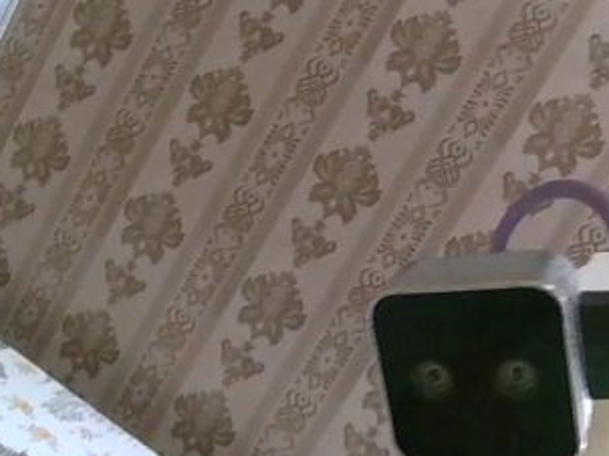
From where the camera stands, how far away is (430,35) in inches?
26.94

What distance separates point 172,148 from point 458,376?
628mm

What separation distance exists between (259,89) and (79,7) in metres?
0.201

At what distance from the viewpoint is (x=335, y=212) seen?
0.715m

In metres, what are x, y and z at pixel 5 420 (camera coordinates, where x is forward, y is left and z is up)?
(0.646, 0.240, -0.155)

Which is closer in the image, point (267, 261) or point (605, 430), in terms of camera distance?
point (605, 430)

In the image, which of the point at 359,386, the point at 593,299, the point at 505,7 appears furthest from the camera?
the point at 359,386

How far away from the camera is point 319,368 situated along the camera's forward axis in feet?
2.379

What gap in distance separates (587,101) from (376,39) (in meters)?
0.192

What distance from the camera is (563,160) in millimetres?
656

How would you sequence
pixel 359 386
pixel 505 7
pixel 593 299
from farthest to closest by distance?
pixel 359 386 > pixel 505 7 > pixel 593 299

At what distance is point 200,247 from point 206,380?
0.128 m

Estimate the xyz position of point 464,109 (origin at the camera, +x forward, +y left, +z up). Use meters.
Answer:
(0.678, -0.140, 0.102)

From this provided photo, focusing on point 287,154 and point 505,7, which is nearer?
point 505,7

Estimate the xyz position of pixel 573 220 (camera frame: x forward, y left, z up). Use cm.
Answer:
(65.4, -23.0, 0.6)

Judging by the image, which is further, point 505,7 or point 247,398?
point 247,398

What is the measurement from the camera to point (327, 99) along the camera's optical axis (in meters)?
0.713

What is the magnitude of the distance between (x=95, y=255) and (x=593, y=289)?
68.4 centimetres

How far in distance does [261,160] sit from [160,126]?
10.6 cm

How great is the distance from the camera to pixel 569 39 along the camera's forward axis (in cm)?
65.1

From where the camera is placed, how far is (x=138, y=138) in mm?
769

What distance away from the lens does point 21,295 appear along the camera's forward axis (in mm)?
816

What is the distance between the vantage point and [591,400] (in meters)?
0.159
